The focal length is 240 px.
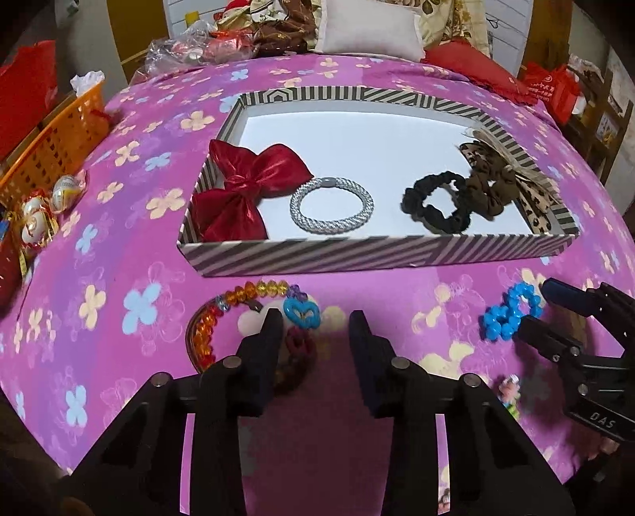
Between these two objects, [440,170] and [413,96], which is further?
[413,96]

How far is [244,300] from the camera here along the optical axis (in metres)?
0.14

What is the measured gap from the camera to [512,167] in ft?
0.58

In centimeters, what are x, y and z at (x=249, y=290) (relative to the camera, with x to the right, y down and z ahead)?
(-3.9, 1.8, 14.2)

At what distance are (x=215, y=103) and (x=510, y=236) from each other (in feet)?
1.21

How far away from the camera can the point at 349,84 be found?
32.5 centimetres

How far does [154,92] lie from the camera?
404 millimetres

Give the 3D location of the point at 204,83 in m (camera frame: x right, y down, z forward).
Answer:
(-0.235, -0.380, 0.387)

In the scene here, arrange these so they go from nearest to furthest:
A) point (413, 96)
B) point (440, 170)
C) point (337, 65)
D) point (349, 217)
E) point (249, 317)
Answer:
point (249, 317) < point (349, 217) < point (440, 170) < point (413, 96) < point (337, 65)

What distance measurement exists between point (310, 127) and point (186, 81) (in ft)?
1.55

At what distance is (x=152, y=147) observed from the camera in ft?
0.81

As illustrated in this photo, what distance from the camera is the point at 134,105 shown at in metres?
0.37

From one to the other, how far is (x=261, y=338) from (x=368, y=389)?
0.05m

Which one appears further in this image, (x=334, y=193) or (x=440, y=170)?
(x=440, y=170)

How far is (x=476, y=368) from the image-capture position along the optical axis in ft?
0.38

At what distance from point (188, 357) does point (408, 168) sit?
9.05 inches

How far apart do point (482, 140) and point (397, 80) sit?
0.28 meters

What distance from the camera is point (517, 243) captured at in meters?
0.13

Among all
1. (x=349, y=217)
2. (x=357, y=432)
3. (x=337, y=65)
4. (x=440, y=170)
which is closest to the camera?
(x=357, y=432)

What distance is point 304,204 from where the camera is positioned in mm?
179

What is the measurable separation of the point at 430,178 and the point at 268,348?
0.580ft

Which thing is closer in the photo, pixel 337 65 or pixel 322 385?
pixel 322 385

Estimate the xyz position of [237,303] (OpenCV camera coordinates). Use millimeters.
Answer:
(-46, 26, 140)
